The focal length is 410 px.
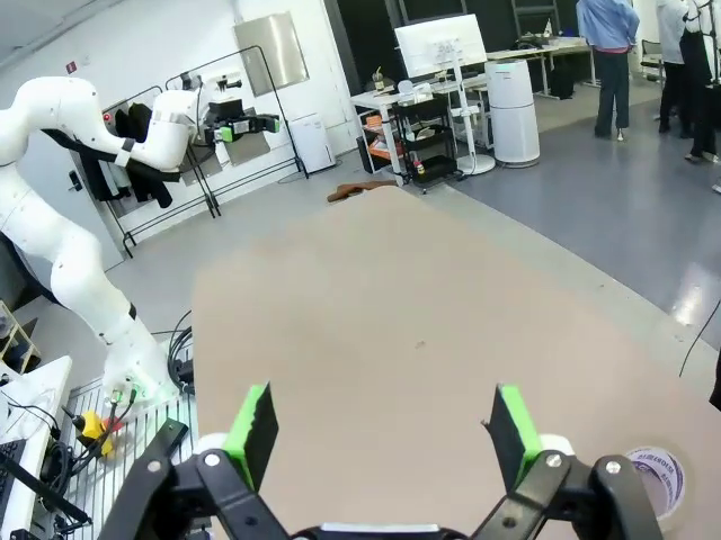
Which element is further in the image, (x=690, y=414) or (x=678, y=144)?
(x=678, y=144)

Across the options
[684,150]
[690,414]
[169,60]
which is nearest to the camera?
[690,414]

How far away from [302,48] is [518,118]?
7.614 ft

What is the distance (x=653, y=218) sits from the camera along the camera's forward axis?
205.0 centimetres

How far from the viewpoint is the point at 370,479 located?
16.61 inches

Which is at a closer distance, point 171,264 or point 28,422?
point 28,422

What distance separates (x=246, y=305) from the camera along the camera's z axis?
0.78 m

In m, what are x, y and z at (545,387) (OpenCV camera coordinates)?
(0.231, 0.135, 0.455)

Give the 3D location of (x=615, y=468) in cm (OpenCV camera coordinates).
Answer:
(6.5, 4.9, 8.1)

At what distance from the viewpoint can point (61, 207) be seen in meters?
3.09

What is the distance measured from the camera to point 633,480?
75 millimetres

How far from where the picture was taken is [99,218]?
3355mm

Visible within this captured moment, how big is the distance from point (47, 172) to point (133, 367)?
3.46 meters

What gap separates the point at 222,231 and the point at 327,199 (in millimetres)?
994

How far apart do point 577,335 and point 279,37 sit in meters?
4.10

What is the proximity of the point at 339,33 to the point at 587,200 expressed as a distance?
120.26 inches

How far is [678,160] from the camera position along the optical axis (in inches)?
100.39

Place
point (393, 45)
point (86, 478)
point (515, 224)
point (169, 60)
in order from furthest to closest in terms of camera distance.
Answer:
point (393, 45) → point (169, 60) → point (515, 224) → point (86, 478)

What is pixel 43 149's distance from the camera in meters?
2.79

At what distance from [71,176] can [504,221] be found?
148.49 inches

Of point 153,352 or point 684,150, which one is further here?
point 684,150

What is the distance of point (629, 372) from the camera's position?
0.42 meters

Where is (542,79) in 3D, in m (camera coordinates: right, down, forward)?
(2.551, -2.824, 4.778)
